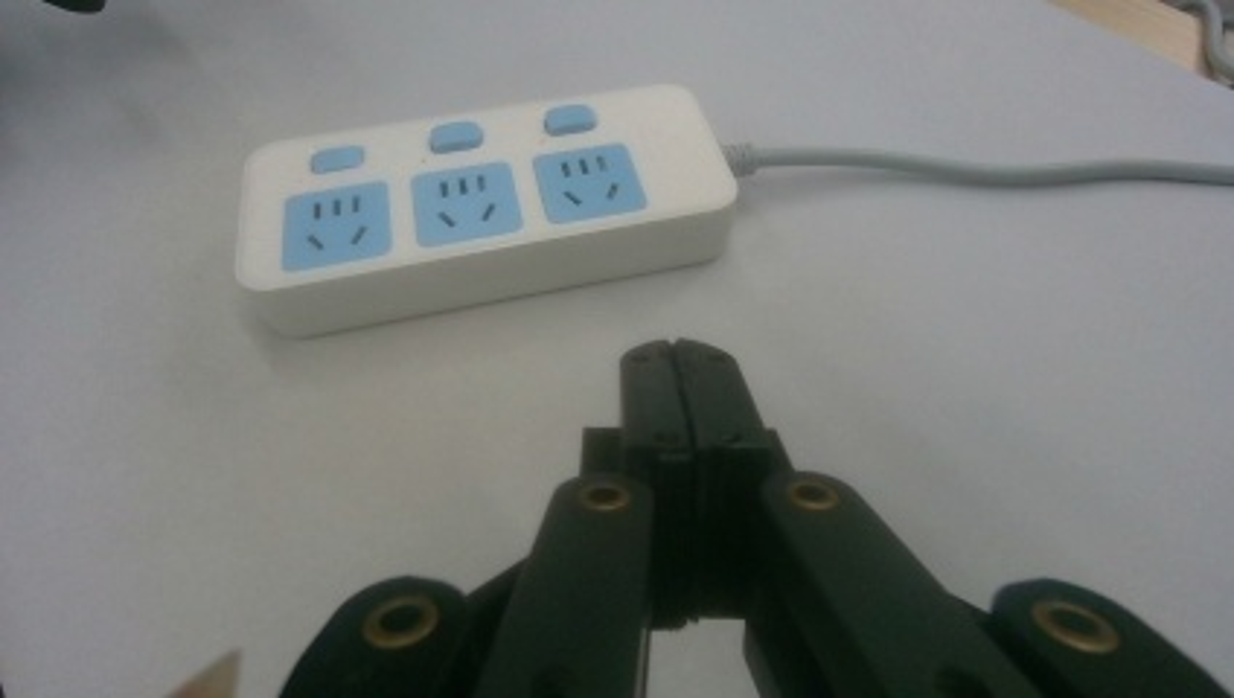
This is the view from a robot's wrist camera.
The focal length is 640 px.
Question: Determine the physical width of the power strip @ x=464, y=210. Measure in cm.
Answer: 6.9 centimetres

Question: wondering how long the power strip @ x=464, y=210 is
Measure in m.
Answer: 0.164 metres

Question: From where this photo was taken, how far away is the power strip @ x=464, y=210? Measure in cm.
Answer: 21.0 centimetres

